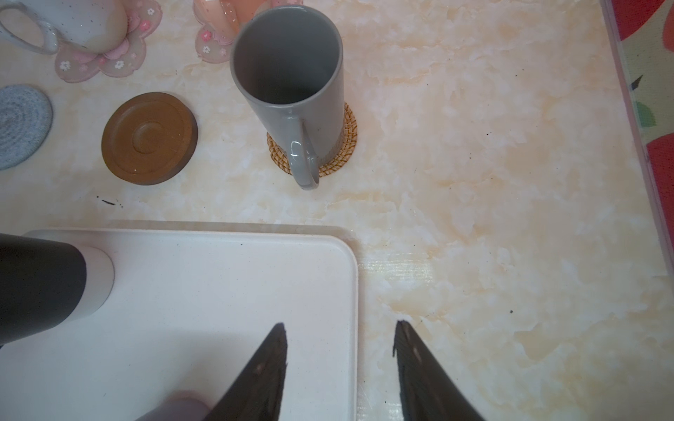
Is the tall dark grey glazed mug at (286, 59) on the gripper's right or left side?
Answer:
For the tall dark grey glazed mug at (286, 59), it's left.
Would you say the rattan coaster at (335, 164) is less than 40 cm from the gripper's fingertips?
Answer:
yep
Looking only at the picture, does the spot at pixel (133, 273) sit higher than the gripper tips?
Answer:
Yep.
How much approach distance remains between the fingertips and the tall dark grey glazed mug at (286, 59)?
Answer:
Estimated 17.3 cm.
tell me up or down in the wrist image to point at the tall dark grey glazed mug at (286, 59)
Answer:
In the picture, up.
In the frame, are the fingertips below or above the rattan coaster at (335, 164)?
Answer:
In the frame, the fingertips are below the rattan coaster at (335, 164).
